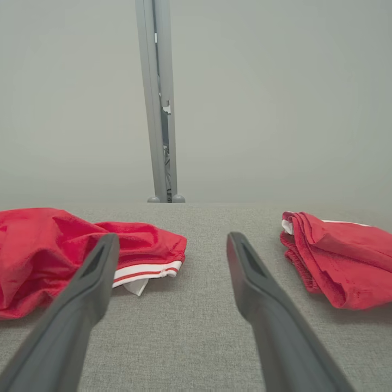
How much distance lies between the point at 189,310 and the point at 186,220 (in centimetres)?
18.2

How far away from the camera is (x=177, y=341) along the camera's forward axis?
9.00 inches

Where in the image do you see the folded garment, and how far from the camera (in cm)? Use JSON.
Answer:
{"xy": [365, 262], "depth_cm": 26.4}

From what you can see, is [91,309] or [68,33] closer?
[91,309]

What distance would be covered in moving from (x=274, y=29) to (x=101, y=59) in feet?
1.300

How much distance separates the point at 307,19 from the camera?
2.025 ft

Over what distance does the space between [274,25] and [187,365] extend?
676 mm

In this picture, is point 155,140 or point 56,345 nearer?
point 56,345

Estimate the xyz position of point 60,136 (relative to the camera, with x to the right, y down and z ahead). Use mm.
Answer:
(-374, -165, 720)

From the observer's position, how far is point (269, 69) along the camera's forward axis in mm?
659

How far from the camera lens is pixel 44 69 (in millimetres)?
651

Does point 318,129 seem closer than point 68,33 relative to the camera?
No

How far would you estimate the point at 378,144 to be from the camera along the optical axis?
2.390 ft

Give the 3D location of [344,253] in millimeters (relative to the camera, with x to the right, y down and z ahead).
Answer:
(143, 56, 269)

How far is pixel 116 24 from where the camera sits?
2.011 ft

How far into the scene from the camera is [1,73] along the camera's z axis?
2.137 feet

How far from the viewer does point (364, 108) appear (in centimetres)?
69.3

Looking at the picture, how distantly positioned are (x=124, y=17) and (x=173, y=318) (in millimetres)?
643
